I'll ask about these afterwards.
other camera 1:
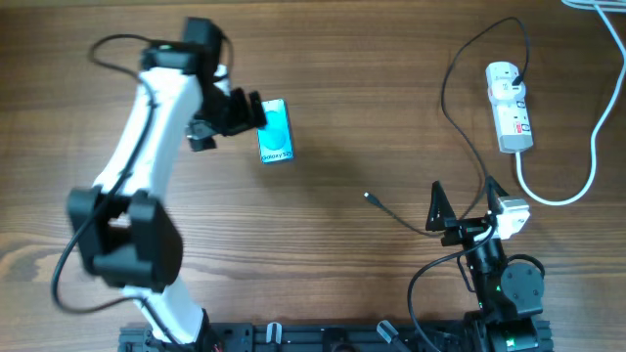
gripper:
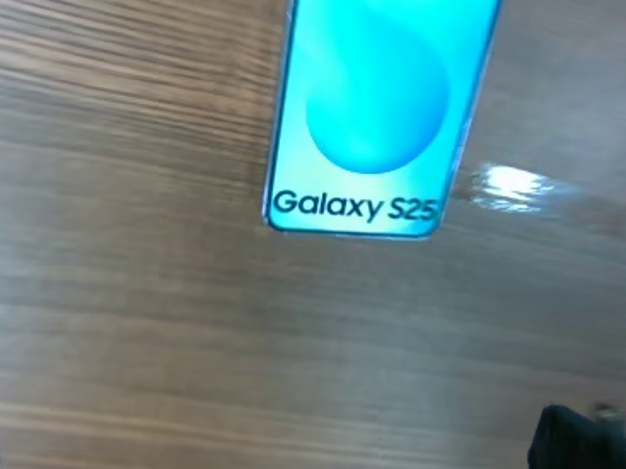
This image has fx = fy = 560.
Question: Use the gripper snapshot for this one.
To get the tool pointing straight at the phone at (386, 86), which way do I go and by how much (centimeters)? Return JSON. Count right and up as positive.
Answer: {"right_cm": 4.1, "up_cm": 3.6}

